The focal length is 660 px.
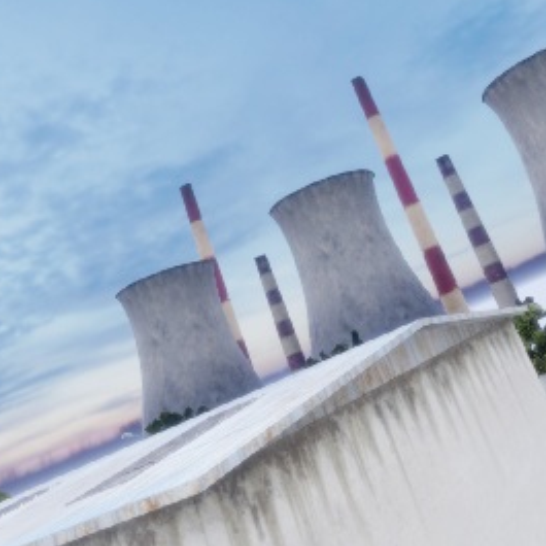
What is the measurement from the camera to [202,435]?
15434 mm

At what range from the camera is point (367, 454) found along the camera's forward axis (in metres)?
14.4

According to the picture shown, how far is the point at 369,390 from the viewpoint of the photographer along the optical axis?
1526 cm

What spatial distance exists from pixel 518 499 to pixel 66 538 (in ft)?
39.5

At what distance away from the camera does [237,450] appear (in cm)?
1089

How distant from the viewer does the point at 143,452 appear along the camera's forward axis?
18.8 metres

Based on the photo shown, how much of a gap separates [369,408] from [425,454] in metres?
2.11

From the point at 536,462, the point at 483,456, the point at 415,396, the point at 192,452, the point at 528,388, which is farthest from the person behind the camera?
the point at 528,388

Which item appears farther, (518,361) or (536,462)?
(518,361)

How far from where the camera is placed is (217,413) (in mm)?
19416

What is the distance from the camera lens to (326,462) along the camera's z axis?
13.3m

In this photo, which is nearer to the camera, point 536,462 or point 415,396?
point 415,396

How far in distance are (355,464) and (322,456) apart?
40.1 inches

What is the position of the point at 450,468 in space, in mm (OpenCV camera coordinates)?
(4326, 4460, 16606)

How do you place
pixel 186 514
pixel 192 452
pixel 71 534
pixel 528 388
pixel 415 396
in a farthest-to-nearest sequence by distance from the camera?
pixel 528 388 → pixel 415 396 → pixel 192 452 → pixel 71 534 → pixel 186 514

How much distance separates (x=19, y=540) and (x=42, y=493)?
8.75 meters

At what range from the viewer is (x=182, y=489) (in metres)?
10.3

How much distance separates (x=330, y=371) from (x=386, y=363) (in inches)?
65.7

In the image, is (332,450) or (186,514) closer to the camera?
(186,514)

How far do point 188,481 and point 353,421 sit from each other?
16.2ft

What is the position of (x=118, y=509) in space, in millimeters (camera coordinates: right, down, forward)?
(-2119, 3271, 11109)

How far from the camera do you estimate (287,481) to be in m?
12.4

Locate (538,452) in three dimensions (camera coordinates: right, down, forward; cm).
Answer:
(827, 532, 2098)
